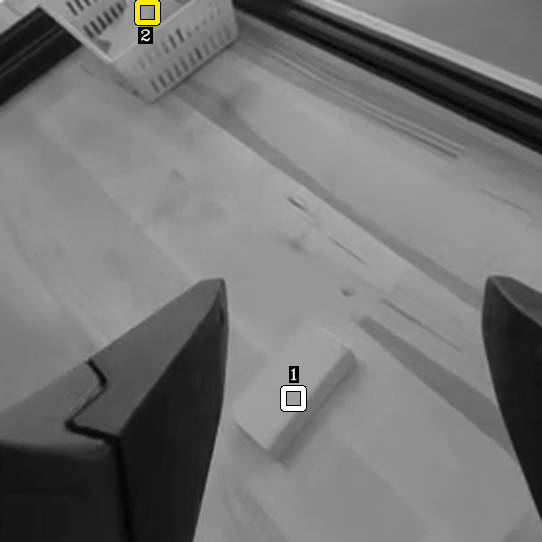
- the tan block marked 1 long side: 2.4 in.
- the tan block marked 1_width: 1.3 in.
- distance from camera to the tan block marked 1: 11.7 in.
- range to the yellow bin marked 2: 18.8 in.
